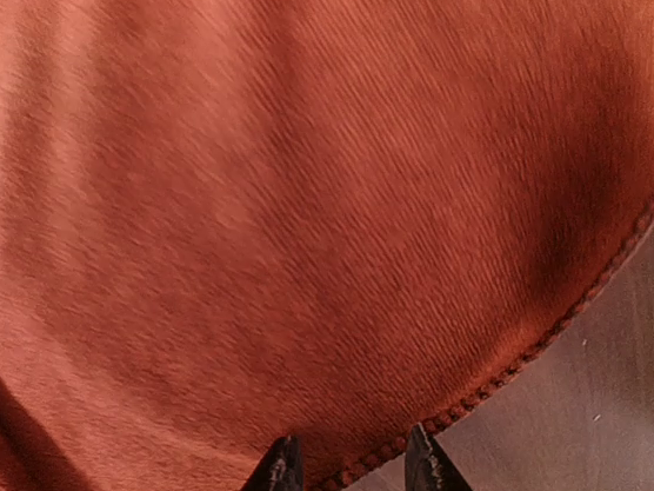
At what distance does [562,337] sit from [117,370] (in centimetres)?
12.0

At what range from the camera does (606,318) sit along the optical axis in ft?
0.323

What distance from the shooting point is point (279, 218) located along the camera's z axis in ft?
0.264

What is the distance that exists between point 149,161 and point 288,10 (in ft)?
0.134

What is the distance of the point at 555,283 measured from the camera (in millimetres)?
93

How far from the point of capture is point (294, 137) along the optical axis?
76 millimetres

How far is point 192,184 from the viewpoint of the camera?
7.7cm

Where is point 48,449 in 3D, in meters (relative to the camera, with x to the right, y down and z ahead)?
(-0.087, 0.062, 0.091)

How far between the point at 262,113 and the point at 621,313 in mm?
117

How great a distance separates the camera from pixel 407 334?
0.299ft

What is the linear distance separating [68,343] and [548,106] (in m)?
0.129

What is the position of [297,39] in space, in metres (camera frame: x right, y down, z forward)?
(-0.006, -0.040, 0.071)

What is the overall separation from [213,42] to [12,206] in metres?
0.059

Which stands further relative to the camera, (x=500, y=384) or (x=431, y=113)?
(x=500, y=384)

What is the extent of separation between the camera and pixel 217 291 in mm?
84

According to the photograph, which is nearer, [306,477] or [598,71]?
[598,71]

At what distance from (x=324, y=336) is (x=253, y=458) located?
44mm

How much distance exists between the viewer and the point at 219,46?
0.069 meters

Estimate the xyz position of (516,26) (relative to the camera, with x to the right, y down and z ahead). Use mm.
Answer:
(42, -49, 73)

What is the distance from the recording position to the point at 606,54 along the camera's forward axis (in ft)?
0.251

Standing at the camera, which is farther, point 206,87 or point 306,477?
point 306,477
